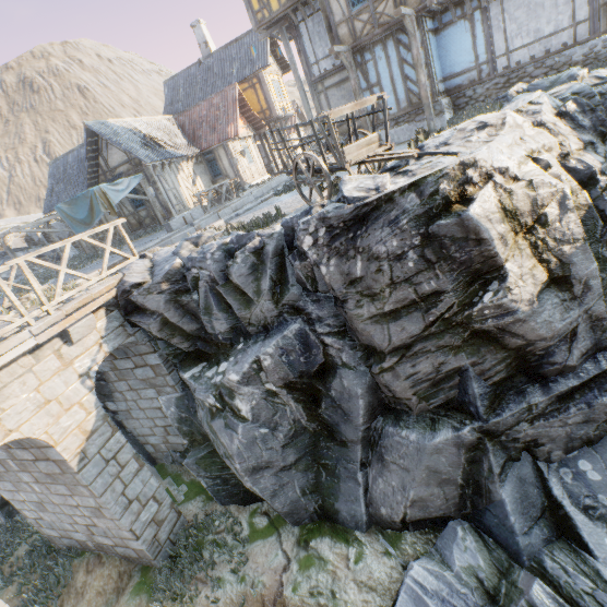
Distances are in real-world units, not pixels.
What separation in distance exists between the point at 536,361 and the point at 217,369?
21.9ft

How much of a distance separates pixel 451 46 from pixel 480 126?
10.8 metres

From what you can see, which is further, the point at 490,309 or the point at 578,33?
the point at 578,33

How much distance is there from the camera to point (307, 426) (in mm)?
7550

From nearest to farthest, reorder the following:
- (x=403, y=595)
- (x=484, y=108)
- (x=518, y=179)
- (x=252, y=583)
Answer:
(x=518, y=179) < (x=403, y=595) < (x=252, y=583) < (x=484, y=108)

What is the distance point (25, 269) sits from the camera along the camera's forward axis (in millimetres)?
6608

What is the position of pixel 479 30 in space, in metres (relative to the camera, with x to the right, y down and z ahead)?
(6.63, -10.30, 13.00)

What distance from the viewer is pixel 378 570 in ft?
23.5

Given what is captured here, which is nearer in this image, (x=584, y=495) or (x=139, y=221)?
(x=584, y=495)

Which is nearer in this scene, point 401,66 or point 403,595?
point 403,595

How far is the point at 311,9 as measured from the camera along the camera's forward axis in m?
15.8

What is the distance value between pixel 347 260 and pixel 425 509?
17.7 ft

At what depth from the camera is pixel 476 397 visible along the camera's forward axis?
6.48 meters

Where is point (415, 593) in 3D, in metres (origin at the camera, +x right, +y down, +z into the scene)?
(2.08, 5.39, 6.56)

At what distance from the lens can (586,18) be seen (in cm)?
1151

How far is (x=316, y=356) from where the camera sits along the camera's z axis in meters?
6.91

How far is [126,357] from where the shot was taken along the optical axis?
969 centimetres

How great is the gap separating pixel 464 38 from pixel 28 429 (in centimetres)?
1819

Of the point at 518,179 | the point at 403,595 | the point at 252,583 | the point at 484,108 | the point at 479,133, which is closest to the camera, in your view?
the point at 518,179

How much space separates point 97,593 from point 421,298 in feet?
33.2

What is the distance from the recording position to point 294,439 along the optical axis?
25.0ft

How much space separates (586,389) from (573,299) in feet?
5.93

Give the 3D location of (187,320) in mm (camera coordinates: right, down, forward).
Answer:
(-2681, 387, 8060)
